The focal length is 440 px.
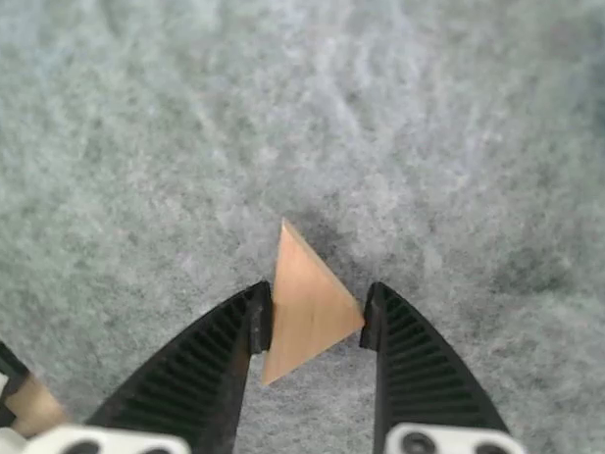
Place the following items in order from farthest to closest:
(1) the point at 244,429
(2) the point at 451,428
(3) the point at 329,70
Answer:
(1) the point at 244,429
(3) the point at 329,70
(2) the point at 451,428

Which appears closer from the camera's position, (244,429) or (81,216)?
(81,216)

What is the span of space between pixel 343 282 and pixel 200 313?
4.3 cm

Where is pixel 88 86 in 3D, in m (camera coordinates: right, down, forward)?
(-0.048, -0.032, 0.102)

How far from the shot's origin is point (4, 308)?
12.9cm

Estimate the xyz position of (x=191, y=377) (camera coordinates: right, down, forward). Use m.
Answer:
(-0.022, 0.030, 0.089)

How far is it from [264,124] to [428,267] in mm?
59

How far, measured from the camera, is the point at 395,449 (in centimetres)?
7.1

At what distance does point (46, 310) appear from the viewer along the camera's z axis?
129 millimetres

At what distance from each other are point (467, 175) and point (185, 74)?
7.1 centimetres

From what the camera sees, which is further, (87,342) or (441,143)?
(87,342)

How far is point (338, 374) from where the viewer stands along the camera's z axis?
138 millimetres

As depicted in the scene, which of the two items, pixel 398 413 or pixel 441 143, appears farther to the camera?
pixel 441 143

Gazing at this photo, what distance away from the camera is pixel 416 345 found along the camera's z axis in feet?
0.33

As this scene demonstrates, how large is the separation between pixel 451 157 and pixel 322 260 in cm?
4.2

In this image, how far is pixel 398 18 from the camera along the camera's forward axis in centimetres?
9.5

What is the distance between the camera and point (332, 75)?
10.0cm

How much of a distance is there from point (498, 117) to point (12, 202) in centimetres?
12.2

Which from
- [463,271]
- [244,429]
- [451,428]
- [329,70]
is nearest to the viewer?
[451,428]

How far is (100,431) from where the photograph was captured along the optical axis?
73 mm

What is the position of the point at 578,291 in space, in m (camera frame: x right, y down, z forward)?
(0.078, 0.018, 0.125)

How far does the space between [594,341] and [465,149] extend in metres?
0.08

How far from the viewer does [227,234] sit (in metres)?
0.12
